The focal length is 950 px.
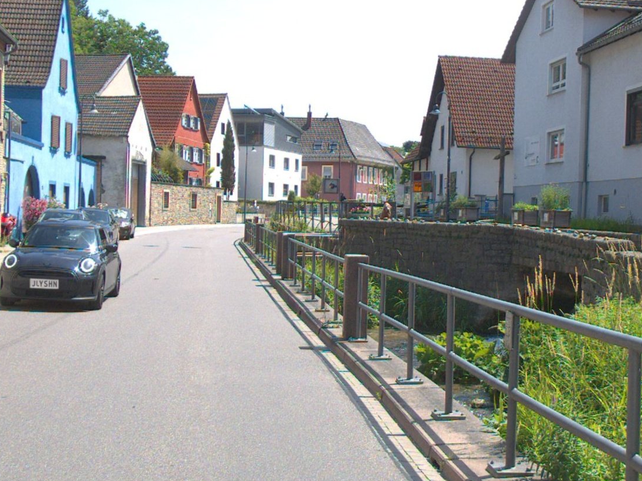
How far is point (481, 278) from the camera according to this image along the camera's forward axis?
64.5 feet

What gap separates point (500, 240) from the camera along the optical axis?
19.4 m

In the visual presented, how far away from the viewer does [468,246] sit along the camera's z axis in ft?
65.7

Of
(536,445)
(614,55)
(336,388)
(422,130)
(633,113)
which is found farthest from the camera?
(422,130)

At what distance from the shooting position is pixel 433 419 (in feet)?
24.5

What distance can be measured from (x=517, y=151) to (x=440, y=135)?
44.4ft

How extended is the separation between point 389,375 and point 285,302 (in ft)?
32.0

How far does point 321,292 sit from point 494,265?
11.9 ft

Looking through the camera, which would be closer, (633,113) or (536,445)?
(536,445)

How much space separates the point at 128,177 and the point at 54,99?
14.7 metres

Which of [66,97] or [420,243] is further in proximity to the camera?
[66,97]

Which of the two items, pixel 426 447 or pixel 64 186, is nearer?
pixel 426 447

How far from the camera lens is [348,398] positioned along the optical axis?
8861 millimetres

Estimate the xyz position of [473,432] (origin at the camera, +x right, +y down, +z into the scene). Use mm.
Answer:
(1137, 1360, 7019)

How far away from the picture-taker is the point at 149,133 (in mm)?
64083

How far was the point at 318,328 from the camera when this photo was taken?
1480 cm

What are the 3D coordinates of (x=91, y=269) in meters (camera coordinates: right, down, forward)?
(-3.98, 0.48, 16.55)

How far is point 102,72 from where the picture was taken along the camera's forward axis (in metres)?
65.6

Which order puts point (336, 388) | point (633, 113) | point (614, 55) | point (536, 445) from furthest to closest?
1. point (633, 113)
2. point (614, 55)
3. point (336, 388)
4. point (536, 445)

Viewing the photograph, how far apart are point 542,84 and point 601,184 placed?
23.2ft

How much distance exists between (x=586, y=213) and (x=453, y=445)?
30.1 m

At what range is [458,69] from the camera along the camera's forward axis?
53387mm

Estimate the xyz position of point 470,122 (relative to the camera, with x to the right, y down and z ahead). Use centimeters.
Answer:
(803, -605, 5046)
